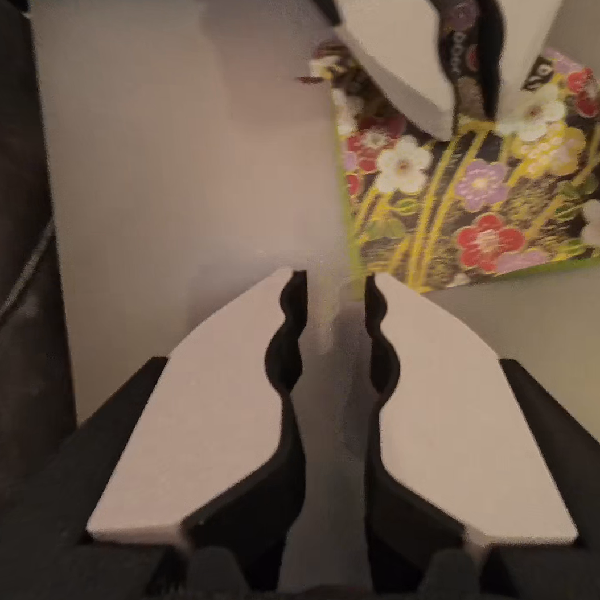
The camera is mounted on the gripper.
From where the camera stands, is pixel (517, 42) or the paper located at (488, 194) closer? pixel (517, 42)
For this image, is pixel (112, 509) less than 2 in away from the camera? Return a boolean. false
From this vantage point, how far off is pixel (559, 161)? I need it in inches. 5.7 in
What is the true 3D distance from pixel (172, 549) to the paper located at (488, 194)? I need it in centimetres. 14.0 cm
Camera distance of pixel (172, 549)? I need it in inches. 2.4 in
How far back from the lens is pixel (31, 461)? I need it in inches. 7.9 in
